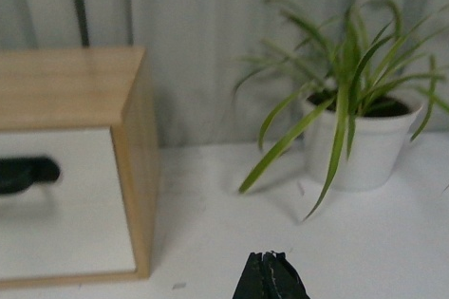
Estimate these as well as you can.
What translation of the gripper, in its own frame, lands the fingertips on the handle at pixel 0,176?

Left 19.4 centimeters, down 9.3 centimeters, forward 20.4 centimeters

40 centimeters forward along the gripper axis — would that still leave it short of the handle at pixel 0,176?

No

